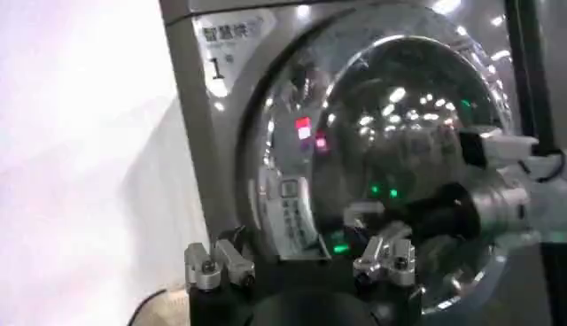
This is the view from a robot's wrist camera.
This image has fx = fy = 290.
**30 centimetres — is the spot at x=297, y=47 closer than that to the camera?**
no

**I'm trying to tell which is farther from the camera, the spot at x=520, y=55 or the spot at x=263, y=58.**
the spot at x=520, y=55

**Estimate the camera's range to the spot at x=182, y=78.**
45.1 centimetres

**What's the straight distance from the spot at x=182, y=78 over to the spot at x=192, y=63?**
2.9 centimetres

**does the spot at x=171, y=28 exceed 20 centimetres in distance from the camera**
yes

